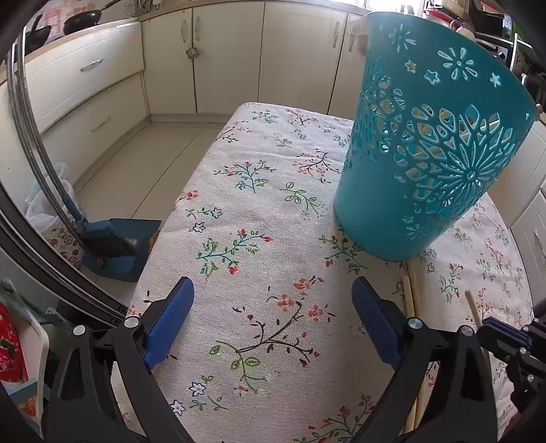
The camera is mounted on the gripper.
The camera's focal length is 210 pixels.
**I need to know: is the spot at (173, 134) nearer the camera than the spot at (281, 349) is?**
no

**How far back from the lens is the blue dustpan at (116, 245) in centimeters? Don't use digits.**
forty centimetres

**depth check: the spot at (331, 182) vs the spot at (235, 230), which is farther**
the spot at (331, 182)

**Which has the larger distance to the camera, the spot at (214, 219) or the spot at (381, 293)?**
the spot at (214, 219)

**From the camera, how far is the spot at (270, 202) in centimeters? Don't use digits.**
seventeen centimetres

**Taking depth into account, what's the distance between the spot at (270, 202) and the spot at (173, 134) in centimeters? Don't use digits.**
one hundred fifteen centimetres

